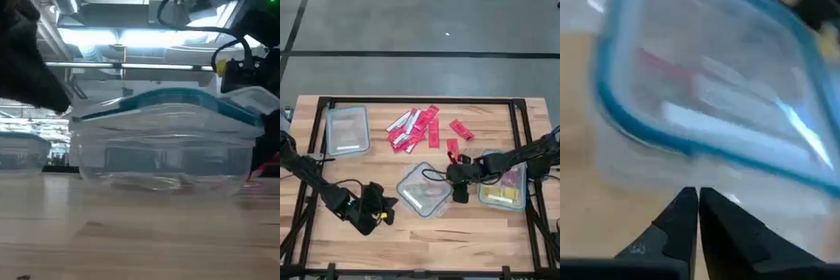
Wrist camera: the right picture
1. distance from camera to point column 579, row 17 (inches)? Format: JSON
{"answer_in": 9.4}
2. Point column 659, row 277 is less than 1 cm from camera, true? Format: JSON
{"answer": false}
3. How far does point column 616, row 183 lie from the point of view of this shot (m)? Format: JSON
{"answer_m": 0.191}
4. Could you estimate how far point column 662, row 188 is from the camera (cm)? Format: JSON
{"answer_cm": 21.2}
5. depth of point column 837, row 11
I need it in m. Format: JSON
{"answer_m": 0.264}
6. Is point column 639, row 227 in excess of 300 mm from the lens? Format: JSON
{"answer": false}
